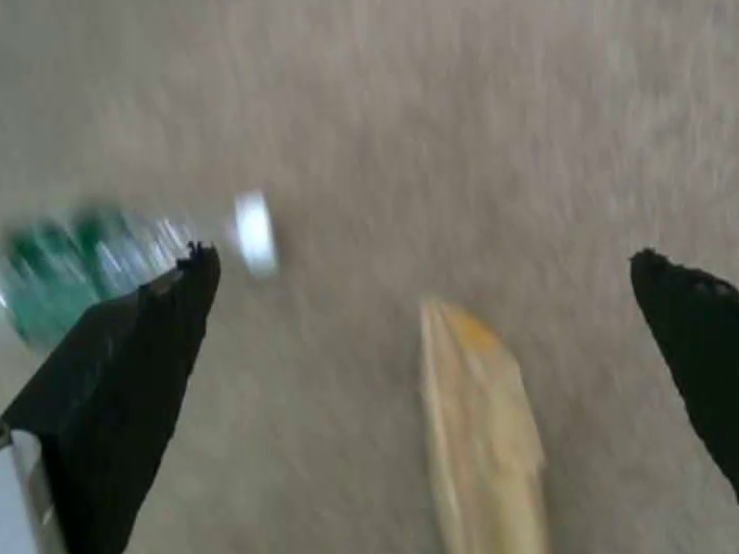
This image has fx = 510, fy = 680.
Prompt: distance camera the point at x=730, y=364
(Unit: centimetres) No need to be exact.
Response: 9 centimetres

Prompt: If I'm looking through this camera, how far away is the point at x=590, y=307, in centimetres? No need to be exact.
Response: 33 centimetres

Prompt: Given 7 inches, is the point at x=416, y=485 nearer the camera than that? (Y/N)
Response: N

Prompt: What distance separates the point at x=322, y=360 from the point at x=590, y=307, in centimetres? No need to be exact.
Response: 18 centimetres

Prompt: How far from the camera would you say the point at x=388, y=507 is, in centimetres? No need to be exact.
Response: 31 centimetres

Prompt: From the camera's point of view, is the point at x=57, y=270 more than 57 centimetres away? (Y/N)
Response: N

